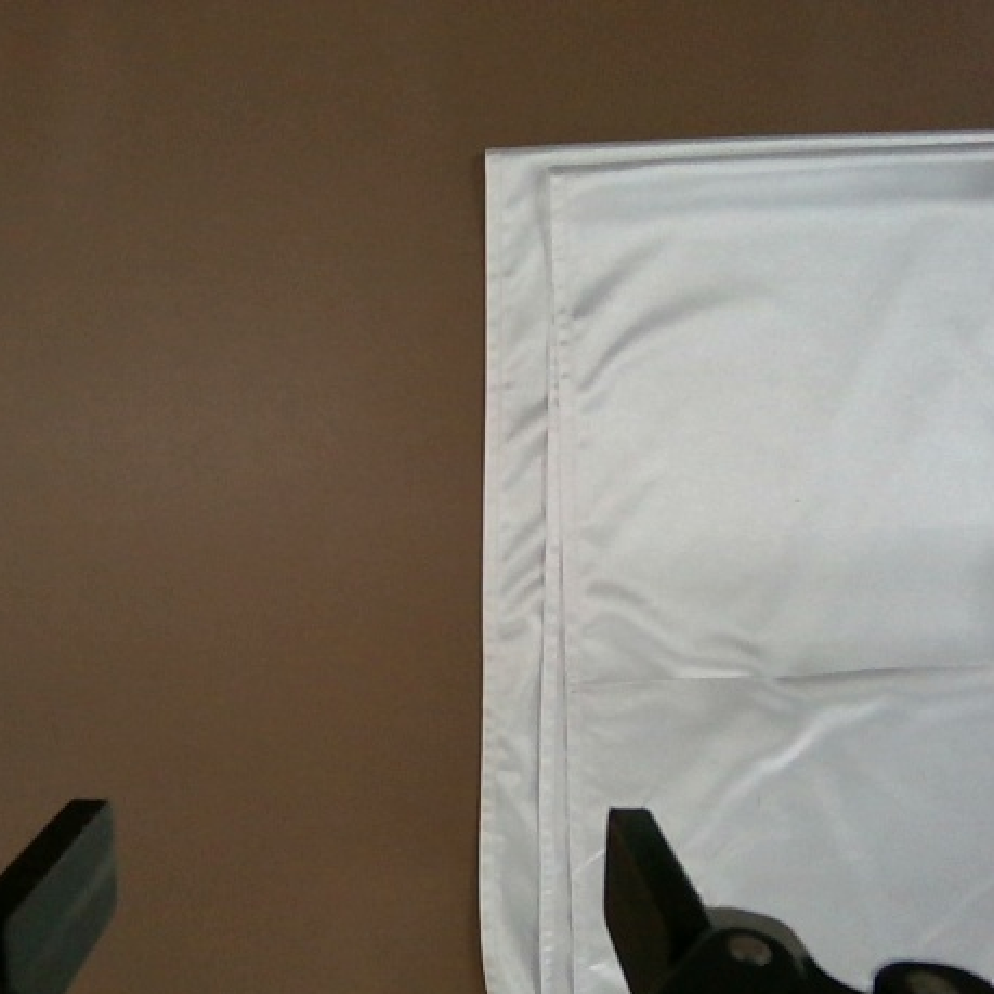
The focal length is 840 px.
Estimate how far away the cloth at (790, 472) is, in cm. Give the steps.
True span ~ 54.0 cm
Opposite edges: (790, 141), (790, 921)
Apparent span = 921 - 141 = 780 px
Depth = focal length * true span / apparent span = 840 * 54.0 / 780 = 58.2 cm
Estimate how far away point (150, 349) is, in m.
0.601
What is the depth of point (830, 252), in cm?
56.4
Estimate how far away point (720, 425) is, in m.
0.576
